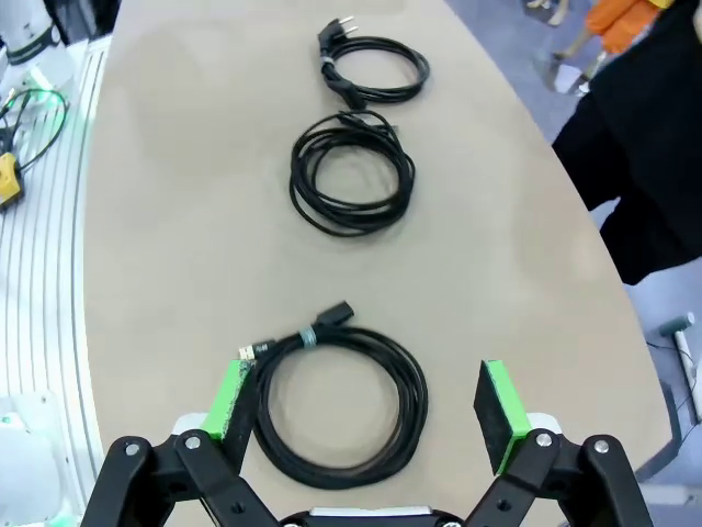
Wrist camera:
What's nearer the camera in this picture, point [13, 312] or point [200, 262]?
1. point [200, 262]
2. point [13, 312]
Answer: 1.
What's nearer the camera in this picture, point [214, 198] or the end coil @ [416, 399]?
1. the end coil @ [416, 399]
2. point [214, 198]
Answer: 1.
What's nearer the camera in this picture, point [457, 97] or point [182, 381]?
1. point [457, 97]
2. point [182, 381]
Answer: 2.
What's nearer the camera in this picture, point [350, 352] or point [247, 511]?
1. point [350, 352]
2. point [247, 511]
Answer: 2.
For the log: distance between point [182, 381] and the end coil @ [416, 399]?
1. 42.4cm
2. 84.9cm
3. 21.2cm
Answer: 3.
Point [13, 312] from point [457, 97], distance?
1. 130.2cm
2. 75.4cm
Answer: 2.
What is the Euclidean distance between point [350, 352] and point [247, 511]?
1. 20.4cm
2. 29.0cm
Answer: 2.
